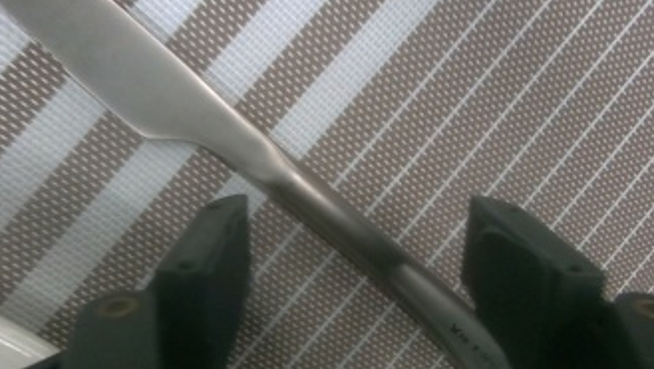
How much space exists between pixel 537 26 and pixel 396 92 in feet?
0.161

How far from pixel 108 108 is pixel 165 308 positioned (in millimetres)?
64

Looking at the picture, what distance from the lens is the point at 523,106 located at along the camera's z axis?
0.442 ft

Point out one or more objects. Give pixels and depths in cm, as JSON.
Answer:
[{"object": "steel table knife", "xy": [144, 98], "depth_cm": 10.8}]

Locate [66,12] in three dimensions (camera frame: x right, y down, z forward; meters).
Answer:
(-0.063, -0.042, 0.104)

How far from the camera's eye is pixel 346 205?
0.401 feet

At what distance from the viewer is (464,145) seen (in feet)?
0.432

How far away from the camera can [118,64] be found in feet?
0.349

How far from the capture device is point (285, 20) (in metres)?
0.116

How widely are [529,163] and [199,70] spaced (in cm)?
10.3

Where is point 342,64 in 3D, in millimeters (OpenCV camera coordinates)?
(4, -33, 120)

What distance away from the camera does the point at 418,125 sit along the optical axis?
128mm

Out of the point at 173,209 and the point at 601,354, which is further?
the point at 173,209

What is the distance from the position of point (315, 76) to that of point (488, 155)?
2.30 inches

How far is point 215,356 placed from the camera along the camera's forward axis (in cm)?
7.0

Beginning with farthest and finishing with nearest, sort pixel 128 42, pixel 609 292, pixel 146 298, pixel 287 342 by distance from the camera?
1. pixel 609 292
2. pixel 287 342
3. pixel 128 42
4. pixel 146 298

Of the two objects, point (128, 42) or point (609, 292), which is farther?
point (609, 292)

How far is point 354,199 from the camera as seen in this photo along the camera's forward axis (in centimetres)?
12.6
